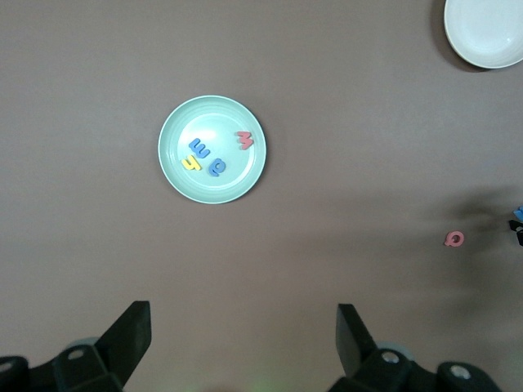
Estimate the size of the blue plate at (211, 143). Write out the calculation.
Physical size ≈ 19.9 cm
Edges: (212, 95), (212, 203)
Size in pixels = 203 - 95 = 108 px
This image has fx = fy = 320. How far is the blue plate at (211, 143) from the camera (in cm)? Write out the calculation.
Depth = focal length × physical size / size in pixels = 320 × 19.9 / 108 = 59.0 cm
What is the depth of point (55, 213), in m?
0.617
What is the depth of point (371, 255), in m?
0.651
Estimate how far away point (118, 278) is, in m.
0.639
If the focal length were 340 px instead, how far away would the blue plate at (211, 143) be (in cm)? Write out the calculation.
Depth = focal length × physical size / size in pixels = 340 × 19.9 / 108 = 62.6 cm
